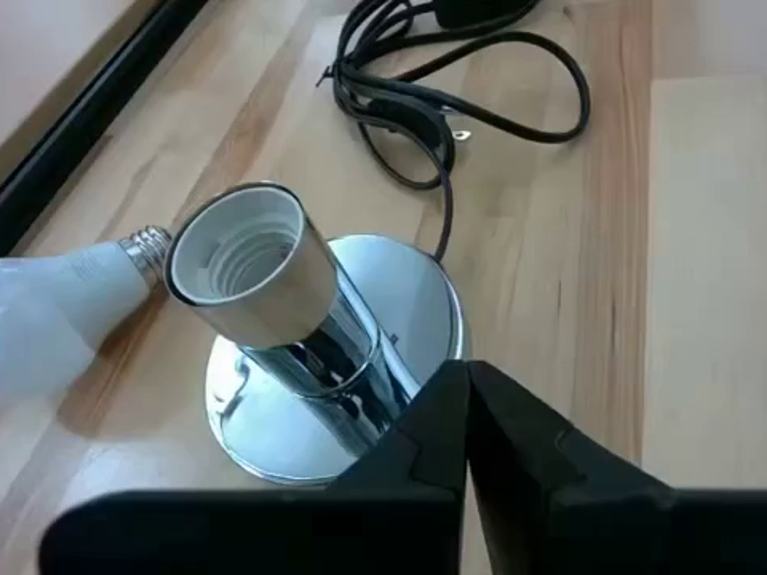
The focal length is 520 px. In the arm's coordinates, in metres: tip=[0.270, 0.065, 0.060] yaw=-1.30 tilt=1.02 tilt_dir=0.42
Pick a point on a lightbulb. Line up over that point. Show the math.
Lightbulb: pixel (21, 317)
Where the gripper would land: (502, 481)
Error right in the image ≈ -0.174 m
Error up in the image ≈ 0.061 m
Image right, in the arm's axes = (cos(yaw), sin(yaw)) = (cos(-1.30), sin(-1.30)) = (0.267, -0.964)
Image up, in the arm's axes = (-sin(yaw), cos(yaw)) = (0.964, 0.267)
Move = error right * image right + error up * image up = -0.174 * (0.267, -0.964) + 0.061 * (0.964, 0.267) = (0.012, 0.184) m
Goal = tip + move = (0.270, 0.065) + (0.012, 0.184) = (0.282, 0.249) m
Distance to move = sqrt(0.012^2 + 0.184^2) = 0.184 m
Lined up before moving (within 0.02 m)? 0.184 >= 0.02, so no
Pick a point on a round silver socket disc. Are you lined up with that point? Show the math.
Round silver socket disc: pixel (277, 440)
Where the gripper would land: (502, 481)
Error right in the image ≈ -0.075 m
Error up in the image ≈ 0.017 m
Image right, in the arm's axes = (cos(yaw), sin(yaw)) = (cos(-1.30), sin(-1.30)) = (0.267, -0.964)
Image up, in the arm's axes = (-sin(yaw), cos(yaw)) = (0.964, 0.267)
Move = error right * image right + error up * image up = -0.075 * (0.267, -0.964) + 0.017 * (0.964, 0.267) = (-0.004, 0.077) m
Goal = tip + move = (0.270, 0.065) + (-0.004, 0.077) = (0.266, 0.142) m
Distance to move = sqrt((-0.004)^2 + 0.077^2) = 0.077 m
Lined up (within 0.02 m)? 0.077 >= 0.02, so no
